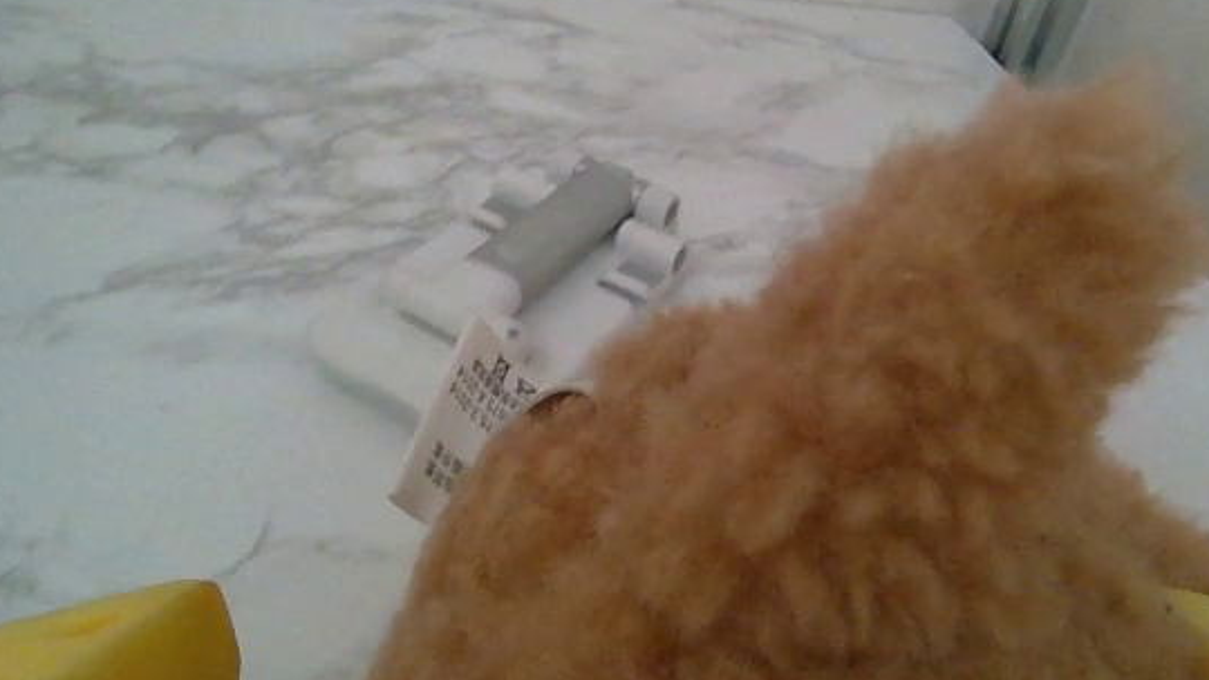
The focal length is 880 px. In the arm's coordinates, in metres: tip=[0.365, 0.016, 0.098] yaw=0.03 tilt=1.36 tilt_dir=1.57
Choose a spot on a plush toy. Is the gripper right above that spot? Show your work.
Plush toy: pixel (831, 567)
Going straight down, the gripper lands at: (670, 635)
Offset right in the image ≈ 0.008 m
Offset up in the image ≈ -0.013 m, ignoring height (the point only appears above the landing spot because of the viewpoint)
Image right, in the arm's axes = (cos(yaw), sin(yaw)) = (cos(0.03), sin(0.03)) = (1.000, 0.030)
Image up, in the arm's axes = (-sin(yaw), cos(yaw)) = (-0.030, 1.000)
Move = offset right * image right + offset up * image up = 0.008 * (1.000, 0.030) + (-0.013) * (-0.030, 1.000) = (0.008, -0.013) m
New position = tip + move = (0.365, 0.016) + (0.008, -0.013) = (0.373, 0.003) m
Length of the move = sqrt(0.008^2 + (-0.013)^2) = 0.015 m
Lined up (within 0.02 m)? 0.015 < 0.02, so yes
